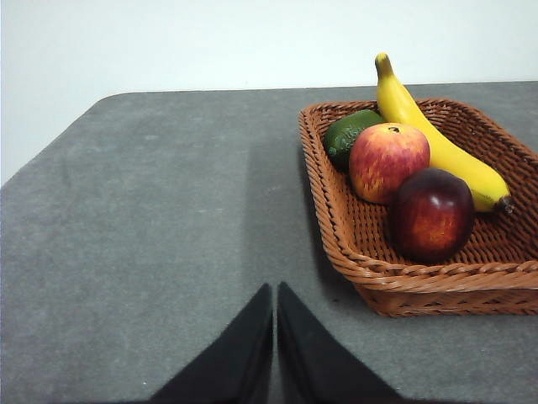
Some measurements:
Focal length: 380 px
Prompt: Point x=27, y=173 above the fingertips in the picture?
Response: Yes.

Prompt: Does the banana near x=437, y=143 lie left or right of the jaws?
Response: Right.

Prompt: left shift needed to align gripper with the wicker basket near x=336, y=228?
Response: No.

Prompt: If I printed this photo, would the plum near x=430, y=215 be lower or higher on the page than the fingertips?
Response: Higher.

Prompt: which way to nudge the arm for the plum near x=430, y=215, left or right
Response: Right.

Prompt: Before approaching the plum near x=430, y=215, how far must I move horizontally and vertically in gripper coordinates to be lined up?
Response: Right 0.105m; down 0.029m.

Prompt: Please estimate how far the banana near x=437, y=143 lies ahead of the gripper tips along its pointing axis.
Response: About 0.259m.

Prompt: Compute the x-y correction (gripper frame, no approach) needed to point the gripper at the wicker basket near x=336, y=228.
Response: Right 0.038m; down 0.030m.

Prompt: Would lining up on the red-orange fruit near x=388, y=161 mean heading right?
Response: Yes.

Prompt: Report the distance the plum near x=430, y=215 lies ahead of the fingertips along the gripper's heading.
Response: About 0.138m.

